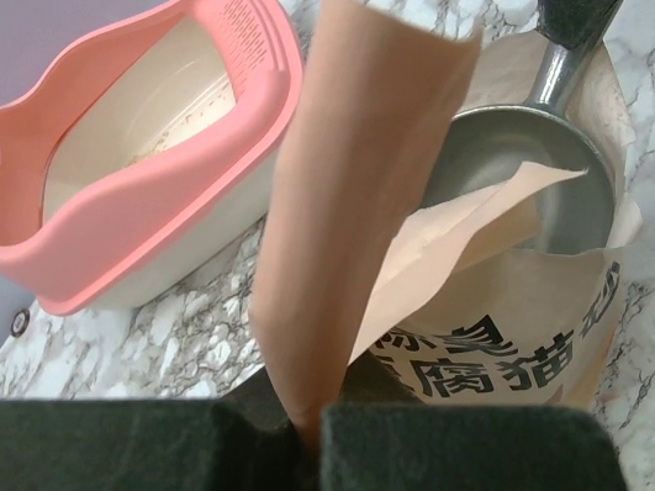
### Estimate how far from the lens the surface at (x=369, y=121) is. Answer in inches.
2.4 inches

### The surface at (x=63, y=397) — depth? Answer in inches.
22.4 inches

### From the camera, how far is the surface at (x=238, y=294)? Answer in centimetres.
46.8 centimetres

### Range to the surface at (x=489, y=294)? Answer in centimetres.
13.2 centimetres

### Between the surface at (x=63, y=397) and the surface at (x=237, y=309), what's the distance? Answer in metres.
0.273 metres

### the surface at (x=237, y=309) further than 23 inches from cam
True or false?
false

